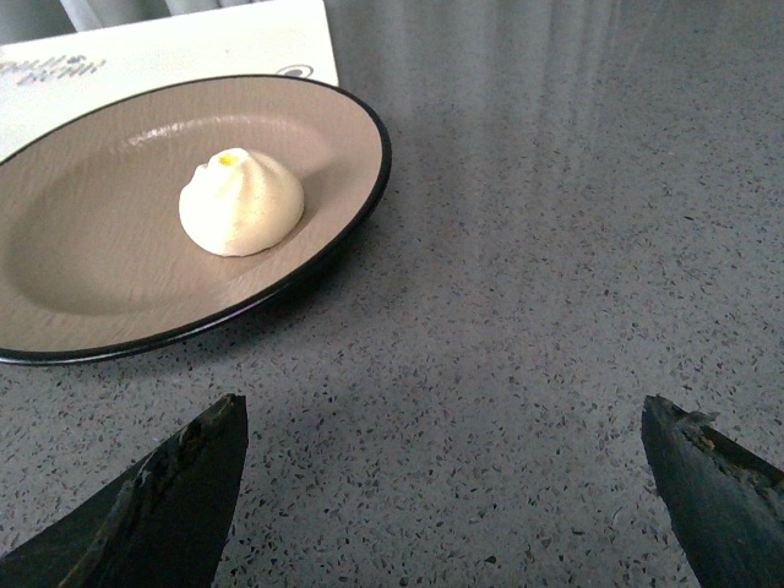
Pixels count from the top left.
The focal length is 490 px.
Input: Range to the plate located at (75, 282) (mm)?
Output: 232 millimeters
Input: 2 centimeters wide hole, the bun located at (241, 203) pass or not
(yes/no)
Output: no
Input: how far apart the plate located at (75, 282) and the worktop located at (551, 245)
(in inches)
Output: 9.2 inches
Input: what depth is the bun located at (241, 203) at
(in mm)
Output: 213 millimeters
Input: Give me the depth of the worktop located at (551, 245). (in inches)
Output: 9.8 inches
